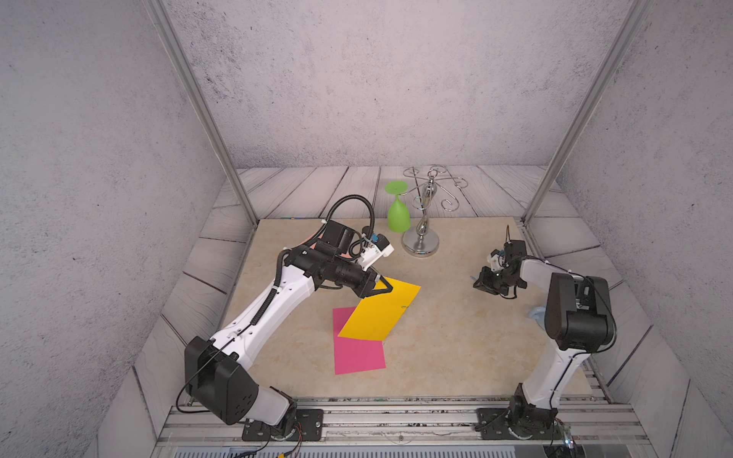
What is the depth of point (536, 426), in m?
0.681
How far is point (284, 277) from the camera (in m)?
0.516
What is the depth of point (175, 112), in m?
0.795
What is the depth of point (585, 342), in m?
0.526
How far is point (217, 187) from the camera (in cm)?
100.7
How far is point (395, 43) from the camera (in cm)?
78.9
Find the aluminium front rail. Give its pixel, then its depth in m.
(399, 425), 0.758 m
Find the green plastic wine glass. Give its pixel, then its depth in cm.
(398, 221), 101.6 cm
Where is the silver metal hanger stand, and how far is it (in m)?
(436, 177), 0.925 m
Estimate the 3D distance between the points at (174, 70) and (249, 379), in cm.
85.2
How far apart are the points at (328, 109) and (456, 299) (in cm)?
75.7
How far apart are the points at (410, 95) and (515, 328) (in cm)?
80.4
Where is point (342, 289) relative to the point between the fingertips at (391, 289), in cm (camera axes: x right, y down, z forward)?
-11.7, -0.7, -5.1
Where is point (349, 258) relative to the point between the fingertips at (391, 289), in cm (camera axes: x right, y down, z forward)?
-10.1, -8.1, -5.9
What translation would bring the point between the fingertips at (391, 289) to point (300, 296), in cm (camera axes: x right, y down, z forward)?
-17.5, -2.0, -20.2
